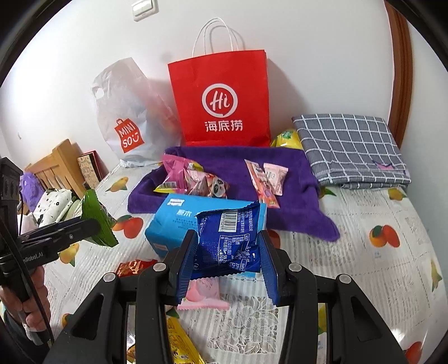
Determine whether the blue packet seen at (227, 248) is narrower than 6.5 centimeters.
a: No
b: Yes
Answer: b
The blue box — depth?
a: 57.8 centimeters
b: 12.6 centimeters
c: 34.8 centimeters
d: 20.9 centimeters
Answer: d
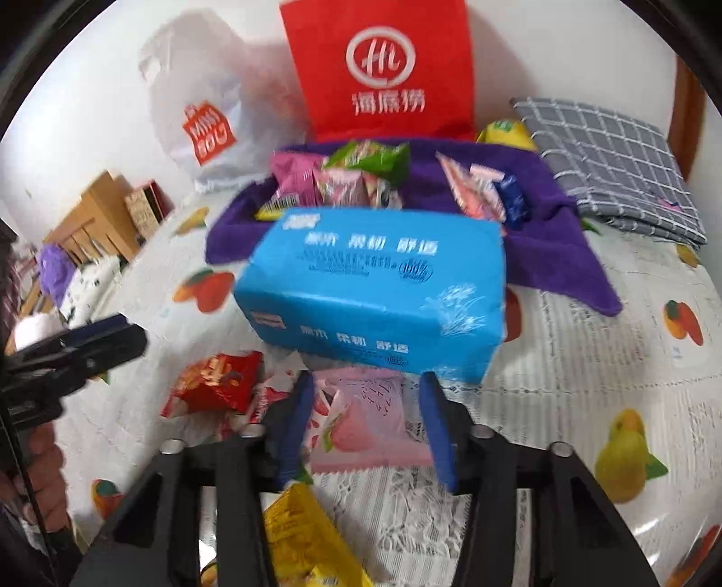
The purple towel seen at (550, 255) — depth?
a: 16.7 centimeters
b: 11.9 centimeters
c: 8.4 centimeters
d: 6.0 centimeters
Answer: a
